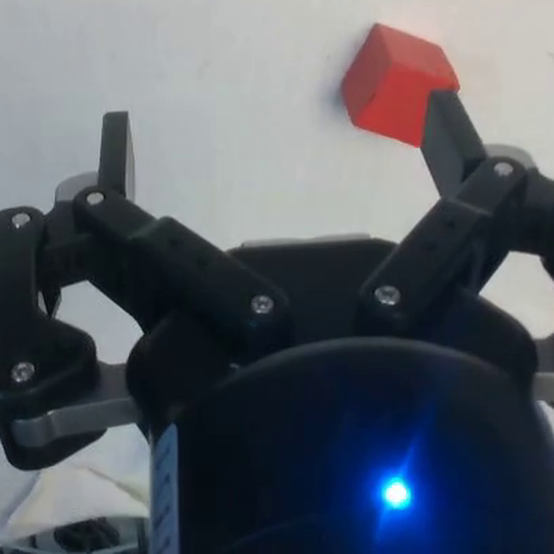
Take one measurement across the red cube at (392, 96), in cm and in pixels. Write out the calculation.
Actual size ~ 6.7 cm
Opposite edges: (374, 131), (424, 40)
Size in the image = sqrt((424 - 374)**2 + (131 - 40)**2) = 104 px
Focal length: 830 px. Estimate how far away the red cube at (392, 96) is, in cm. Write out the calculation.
Depth = focal length * actual size / size in the image = 830 * 6.7 / 104 = 53.5 cm
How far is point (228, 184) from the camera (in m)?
0.613
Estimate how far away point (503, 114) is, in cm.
57.8
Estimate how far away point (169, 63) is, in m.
0.550
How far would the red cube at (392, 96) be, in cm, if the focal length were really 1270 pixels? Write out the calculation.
Depth = focal length * actual size / size in the image = 1270 * 6.7 / 104 = 81.8 cm
